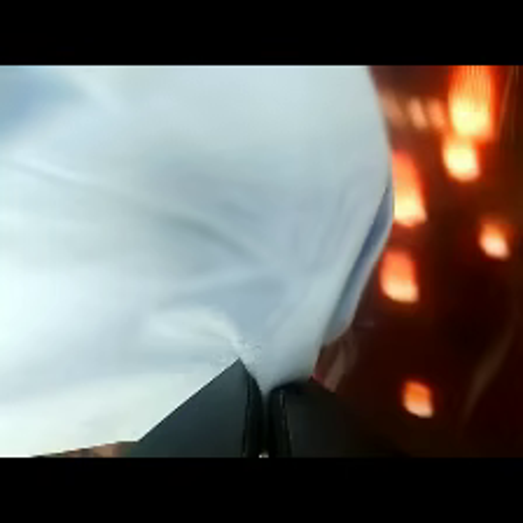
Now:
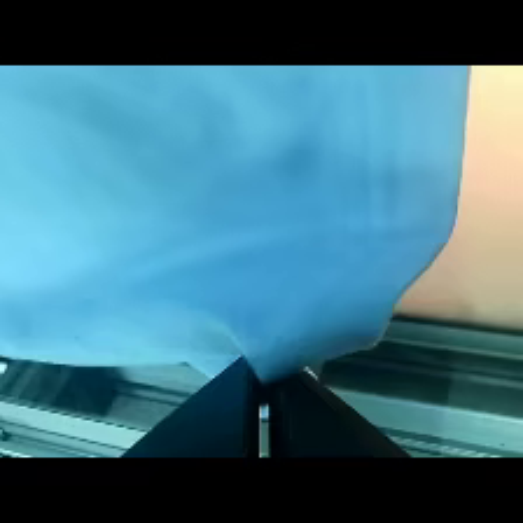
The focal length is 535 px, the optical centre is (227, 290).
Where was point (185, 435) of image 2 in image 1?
on the gripper
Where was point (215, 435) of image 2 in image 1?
on the gripper
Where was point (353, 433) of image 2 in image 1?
on the gripper
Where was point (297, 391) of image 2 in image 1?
on the gripper
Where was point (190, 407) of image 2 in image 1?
on the gripper
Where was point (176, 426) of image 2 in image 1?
on the gripper
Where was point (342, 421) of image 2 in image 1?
on the gripper
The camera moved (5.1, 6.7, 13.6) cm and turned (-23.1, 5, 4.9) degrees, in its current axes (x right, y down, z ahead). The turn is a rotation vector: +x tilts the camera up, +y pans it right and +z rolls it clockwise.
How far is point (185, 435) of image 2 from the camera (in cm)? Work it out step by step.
In image 1: it moves with the camera, so can't triangulate
Depth by eye ≈ 10.7 cm
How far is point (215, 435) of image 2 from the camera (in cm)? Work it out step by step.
In image 1: it moves with the camera, so can't triangulate
Depth by eye ≈ 10.7 cm
